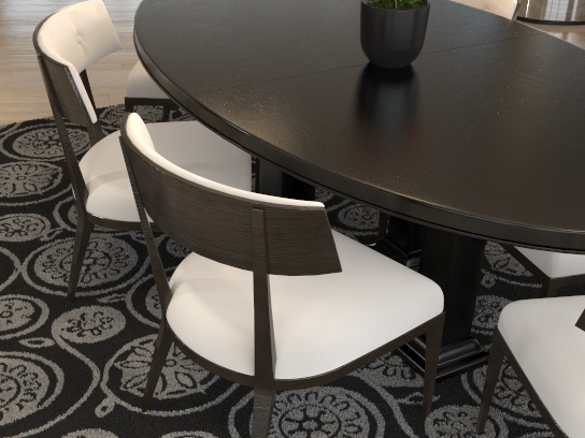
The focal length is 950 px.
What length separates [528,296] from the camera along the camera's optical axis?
3.00 m

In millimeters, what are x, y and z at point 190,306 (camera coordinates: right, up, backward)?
(-238, -205, -2210)

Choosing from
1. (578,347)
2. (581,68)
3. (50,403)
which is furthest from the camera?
(581,68)

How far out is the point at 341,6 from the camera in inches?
121

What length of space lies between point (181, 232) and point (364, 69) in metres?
0.84

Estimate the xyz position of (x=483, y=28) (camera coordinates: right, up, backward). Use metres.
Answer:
(0.58, 0.58, -2.93)

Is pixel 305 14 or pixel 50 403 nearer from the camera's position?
pixel 50 403

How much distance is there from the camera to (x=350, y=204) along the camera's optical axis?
11.5 feet

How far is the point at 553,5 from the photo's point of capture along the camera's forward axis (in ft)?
18.3

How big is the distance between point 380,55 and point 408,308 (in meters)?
0.72

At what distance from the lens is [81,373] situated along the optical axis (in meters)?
2.57

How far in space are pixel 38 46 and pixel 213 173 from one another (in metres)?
0.59

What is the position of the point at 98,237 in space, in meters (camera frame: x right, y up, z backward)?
(-0.66, -0.06, -3.22)

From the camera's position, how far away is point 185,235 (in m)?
1.99

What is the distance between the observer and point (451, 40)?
2.82 meters

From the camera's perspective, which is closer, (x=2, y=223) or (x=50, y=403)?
(x=50, y=403)

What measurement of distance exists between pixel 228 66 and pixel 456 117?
2.11 feet

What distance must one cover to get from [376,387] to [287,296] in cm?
53

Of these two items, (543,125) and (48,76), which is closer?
(543,125)

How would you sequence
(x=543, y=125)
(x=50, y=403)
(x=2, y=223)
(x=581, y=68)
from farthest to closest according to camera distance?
(x=2, y=223) → (x=581, y=68) → (x=50, y=403) → (x=543, y=125)

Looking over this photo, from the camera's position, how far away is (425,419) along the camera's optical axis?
246 centimetres

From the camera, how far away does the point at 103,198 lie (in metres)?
2.69

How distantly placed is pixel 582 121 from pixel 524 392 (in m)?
0.76
